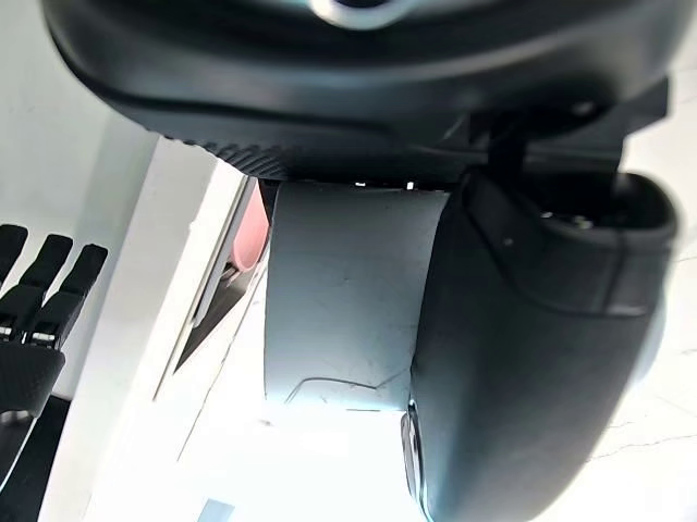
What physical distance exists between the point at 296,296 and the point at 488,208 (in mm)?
48

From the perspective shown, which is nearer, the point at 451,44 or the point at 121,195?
the point at 451,44

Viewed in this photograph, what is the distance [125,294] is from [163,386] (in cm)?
16.9

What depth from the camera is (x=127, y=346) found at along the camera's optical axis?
25.2 cm

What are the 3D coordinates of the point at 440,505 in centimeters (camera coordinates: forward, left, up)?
(6.7, -1.5, -4.7)

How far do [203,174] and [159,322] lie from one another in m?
0.12

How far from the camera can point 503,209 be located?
46 millimetres

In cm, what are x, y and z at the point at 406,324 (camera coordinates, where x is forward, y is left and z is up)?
(7.8, -0.9, -1.1)

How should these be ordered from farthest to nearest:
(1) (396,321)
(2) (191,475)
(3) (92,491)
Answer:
(2) (191,475) → (3) (92,491) → (1) (396,321)

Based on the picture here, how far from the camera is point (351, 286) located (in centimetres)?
7.8

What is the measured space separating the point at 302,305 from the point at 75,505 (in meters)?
0.38

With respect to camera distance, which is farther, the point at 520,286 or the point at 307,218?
the point at 307,218

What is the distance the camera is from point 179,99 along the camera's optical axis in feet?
0.15

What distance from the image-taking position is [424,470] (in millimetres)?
71

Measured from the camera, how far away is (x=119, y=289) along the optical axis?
241 mm

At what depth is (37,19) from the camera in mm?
217

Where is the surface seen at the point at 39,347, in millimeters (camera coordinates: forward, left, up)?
(182, 188, -40)

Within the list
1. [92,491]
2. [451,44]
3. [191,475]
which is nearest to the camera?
[451,44]

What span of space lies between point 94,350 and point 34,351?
0.08 m

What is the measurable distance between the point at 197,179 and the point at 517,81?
23.7cm

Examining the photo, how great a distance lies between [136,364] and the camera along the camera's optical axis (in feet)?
0.84

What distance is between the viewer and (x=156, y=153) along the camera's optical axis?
0.22 meters
